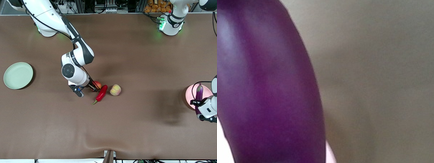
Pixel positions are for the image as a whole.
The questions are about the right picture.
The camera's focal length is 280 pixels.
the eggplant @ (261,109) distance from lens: 9.3 cm.
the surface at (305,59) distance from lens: 10.0 cm.
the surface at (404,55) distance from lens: 26.2 cm.
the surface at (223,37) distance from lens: 8.2 cm.
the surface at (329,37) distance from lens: 25.4 cm.
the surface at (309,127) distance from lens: 10.6 cm.
